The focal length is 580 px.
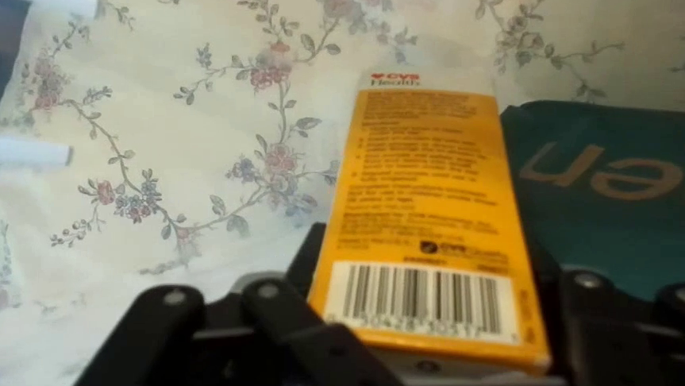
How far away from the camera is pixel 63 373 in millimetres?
377

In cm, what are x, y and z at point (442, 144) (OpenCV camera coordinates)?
(2.9, -1.4, 17.3)

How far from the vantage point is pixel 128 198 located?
0.361 meters

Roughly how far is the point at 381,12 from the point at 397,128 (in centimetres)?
14.4

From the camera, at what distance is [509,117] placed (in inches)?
9.89

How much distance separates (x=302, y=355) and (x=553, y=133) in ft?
0.555

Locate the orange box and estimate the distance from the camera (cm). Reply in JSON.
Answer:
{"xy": [427, 206], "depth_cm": 15.0}

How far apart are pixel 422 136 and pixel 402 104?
0.071 feet

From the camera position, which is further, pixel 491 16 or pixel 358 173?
pixel 491 16

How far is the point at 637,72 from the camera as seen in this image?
26.7 centimetres

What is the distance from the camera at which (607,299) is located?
124mm

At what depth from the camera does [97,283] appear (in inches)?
14.54

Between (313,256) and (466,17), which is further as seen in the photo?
(466,17)

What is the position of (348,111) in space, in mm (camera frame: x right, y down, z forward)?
(3, -44, 315)

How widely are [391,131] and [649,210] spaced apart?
0.270ft

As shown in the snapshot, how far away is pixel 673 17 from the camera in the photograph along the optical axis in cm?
26.0

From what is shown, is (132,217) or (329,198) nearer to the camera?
(329,198)

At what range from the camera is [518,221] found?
0.485 ft
